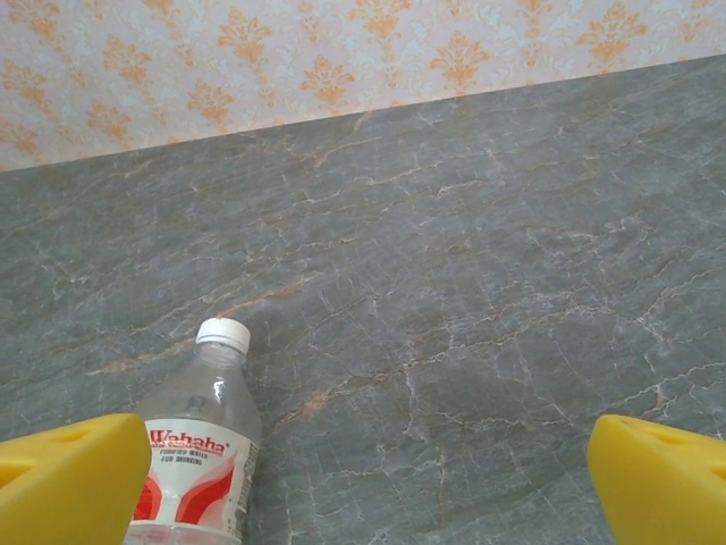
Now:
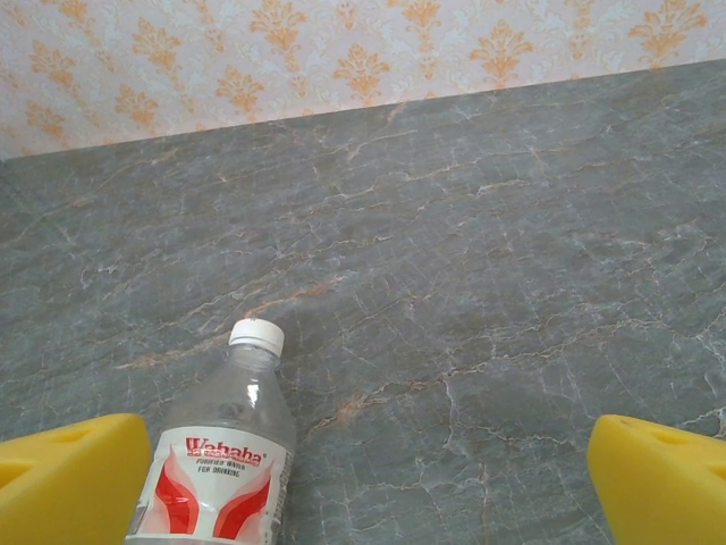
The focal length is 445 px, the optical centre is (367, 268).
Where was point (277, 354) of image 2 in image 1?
[243, 352]
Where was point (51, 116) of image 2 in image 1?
[23, 132]
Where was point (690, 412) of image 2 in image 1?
[631, 389]
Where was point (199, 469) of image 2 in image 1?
[162, 459]
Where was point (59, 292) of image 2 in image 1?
[31, 303]
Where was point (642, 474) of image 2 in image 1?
on the gripper
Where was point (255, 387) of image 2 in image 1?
[221, 383]
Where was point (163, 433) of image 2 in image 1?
hidden
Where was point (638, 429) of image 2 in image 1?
on the gripper
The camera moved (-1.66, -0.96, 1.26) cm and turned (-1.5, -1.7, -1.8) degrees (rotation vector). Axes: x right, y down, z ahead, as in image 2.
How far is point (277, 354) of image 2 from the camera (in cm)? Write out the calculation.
Same point in image 1: (243, 352)
Lens distortion: small
Without the rotation = (243, 352) rotated by (1.5, 1.7, 1.8) degrees = (255, 336)
Disparity in x = 255 − 277 = -22 px
Pixels from centre = 255 − 367 = -112 px
Depth = (focal length × move right − pixels from centre × move ahead) ÷ disparity = (445 × (-1.66) − (-112) × 1.26) ÷ (-22) = (-738.7 − (-141.12)) ÷ (-22) = -597.58 ÷ (-22) = 27.2 cm
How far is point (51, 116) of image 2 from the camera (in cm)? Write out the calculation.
Same point in image 1: (23, 132)
Lens distortion: small
Without the rotation = (23, 132) rotated by (1.5, 1.7, 1.8) degrees = (45, 112)
Disparity in x = 45 − 51 = -6 px, too small to triangulate
Depth by eye ≈ 56.5 cm
